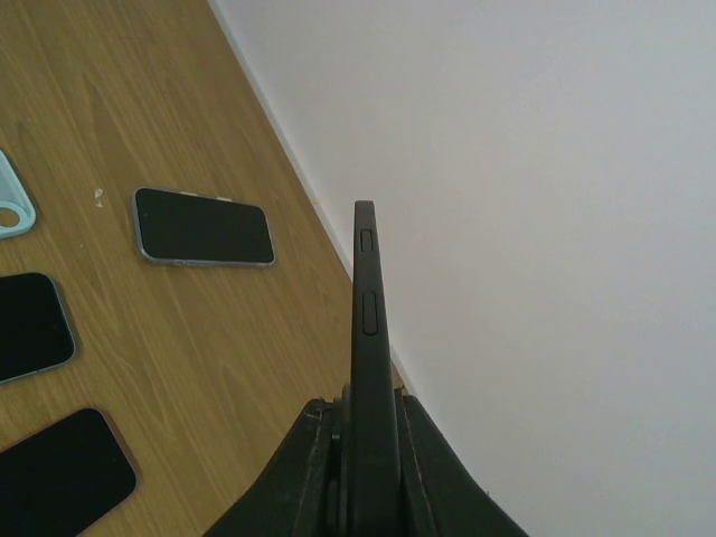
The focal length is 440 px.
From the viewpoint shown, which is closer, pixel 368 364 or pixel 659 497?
pixel 368 364

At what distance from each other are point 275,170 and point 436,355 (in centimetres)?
32.0

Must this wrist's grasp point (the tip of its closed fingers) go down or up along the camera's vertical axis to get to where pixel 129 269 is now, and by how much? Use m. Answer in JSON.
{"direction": "up", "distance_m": 0.034}

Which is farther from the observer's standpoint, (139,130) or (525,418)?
(525,418)

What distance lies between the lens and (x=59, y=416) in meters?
0.298

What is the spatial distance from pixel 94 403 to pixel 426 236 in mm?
384

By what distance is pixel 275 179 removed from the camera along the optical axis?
0.548m

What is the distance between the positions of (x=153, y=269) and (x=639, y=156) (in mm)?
455

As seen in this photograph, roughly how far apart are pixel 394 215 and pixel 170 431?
13.74 inches

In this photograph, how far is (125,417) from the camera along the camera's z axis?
32.8 centimetres

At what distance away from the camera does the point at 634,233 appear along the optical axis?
1.387ft

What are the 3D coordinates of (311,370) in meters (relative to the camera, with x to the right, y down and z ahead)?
(-0.052, 0.109, 0.477)

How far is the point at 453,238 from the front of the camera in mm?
524

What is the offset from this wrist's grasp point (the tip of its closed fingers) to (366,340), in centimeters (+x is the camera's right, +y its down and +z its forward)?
(0.1, -1.7, 0.1)

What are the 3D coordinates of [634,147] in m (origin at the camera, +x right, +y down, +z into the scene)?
(0.255, -0.114, 0.402)

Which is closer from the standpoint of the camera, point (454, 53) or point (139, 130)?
point (139, 130)

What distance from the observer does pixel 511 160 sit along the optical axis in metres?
0.464

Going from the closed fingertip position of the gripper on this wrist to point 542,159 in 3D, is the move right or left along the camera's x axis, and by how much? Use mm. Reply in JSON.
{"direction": "right", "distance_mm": 187}

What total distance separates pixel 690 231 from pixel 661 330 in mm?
103

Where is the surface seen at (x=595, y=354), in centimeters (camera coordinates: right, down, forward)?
(25.8, 9.2, 47.6)

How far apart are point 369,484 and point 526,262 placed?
46.0cm

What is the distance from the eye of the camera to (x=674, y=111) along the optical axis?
0.380 meters

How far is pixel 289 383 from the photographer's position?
1.476 ft

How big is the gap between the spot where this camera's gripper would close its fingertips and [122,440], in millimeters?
301

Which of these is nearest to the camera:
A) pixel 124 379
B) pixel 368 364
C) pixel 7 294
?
pixel 368 364

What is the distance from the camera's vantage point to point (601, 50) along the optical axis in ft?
1.294

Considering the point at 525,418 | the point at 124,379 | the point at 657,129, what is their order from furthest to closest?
the point at 525,418
the point at 657,129
the point at 124,379
